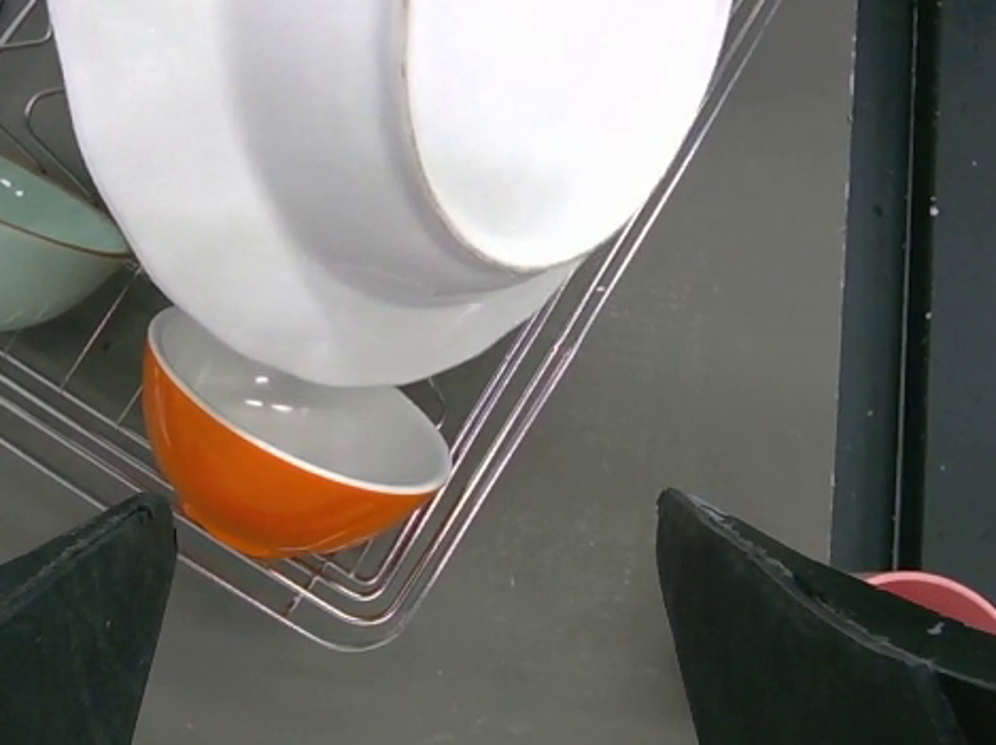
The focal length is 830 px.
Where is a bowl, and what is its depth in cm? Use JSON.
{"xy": [289, 468], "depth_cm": 24.3}
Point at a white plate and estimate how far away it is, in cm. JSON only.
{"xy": [143, 1], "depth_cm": 15.3}
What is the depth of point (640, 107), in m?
0.206
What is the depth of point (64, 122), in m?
0.400
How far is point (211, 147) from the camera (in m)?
0.169
